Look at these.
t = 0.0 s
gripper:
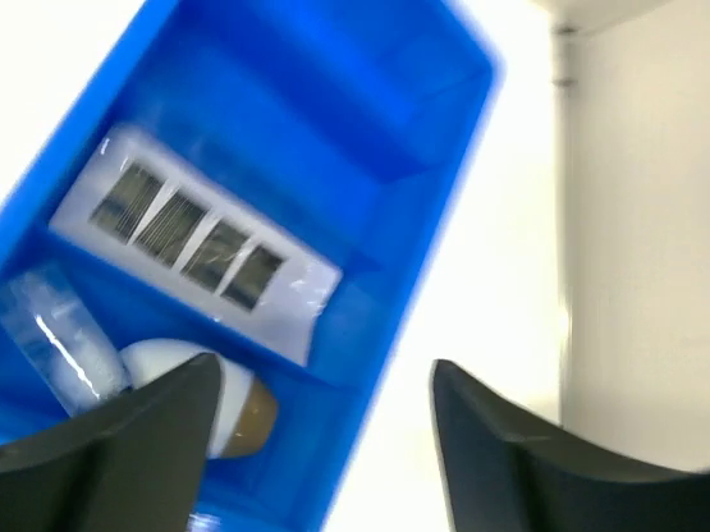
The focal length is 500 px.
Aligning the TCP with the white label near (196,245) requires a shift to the left.
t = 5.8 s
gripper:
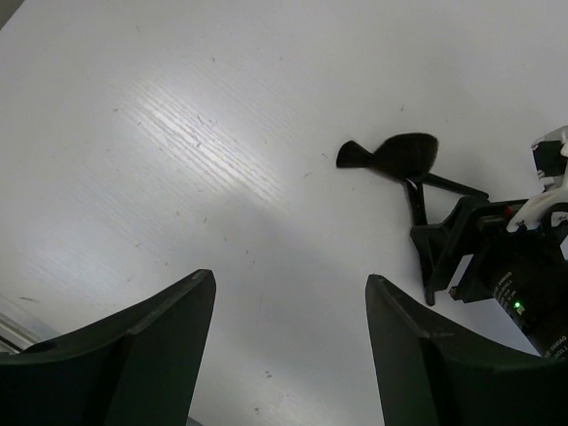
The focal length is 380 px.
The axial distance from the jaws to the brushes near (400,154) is 22.1 cm.
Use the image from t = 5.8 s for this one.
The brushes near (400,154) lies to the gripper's right.
